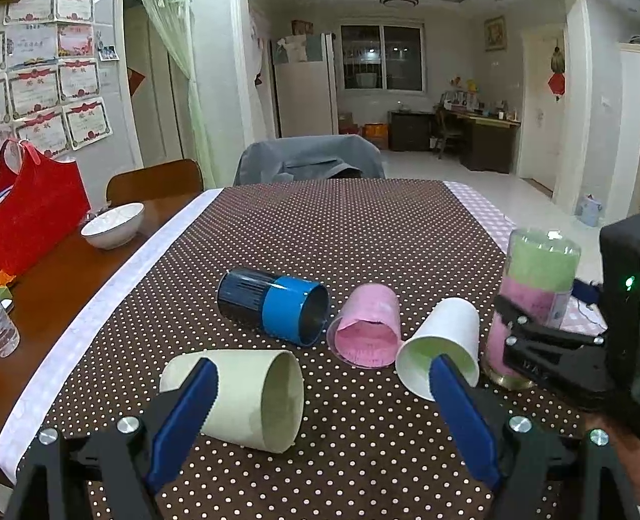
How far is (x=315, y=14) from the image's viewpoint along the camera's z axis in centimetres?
375.9

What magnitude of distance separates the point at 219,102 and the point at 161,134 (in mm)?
523

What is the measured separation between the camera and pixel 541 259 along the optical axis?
0.19m

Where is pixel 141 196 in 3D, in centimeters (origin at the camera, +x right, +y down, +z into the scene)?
(-64.4, -23.9, 97.9)

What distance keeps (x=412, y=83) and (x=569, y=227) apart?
3.47 metres

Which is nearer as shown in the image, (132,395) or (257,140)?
(132,395)

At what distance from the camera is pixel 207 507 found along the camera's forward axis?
16.6 centimetres

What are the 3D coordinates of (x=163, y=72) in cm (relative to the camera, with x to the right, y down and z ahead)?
(-118.6, -144.7, 183.6)

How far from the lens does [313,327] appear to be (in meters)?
0.31

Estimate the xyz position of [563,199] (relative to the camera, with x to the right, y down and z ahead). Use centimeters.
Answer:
(254.9, -67.6, 248.0)

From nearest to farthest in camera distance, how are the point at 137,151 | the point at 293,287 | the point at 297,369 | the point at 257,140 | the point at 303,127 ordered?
the point at 297,369 → the point at 293,287 → the point at 137,151 → the point at 257,140 → the point at 303,127

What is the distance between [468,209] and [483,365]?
1.462 feet

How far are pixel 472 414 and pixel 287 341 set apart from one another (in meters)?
0.27

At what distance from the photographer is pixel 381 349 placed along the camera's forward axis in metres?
0.28

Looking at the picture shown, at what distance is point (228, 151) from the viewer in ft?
7.51

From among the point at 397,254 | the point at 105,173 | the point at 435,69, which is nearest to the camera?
the point at 397,254

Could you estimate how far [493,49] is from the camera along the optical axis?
10.658 feet

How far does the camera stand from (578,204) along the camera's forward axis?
2289 mm

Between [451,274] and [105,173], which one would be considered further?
[105,173]

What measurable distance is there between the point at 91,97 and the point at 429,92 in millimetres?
4847

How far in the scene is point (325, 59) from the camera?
3.18 m

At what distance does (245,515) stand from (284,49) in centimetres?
405.9

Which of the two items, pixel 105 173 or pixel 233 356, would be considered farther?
pixel 105 173
